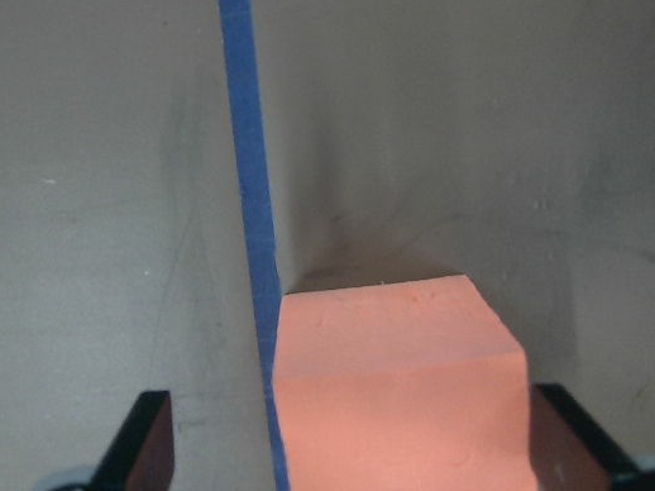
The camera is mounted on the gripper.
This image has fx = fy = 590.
Operator: how much do we translate the arm in the plane normal to the approach direction to target the orange block
Report lengths in meters.
Robot: 0.012 m right, 0.013 m up
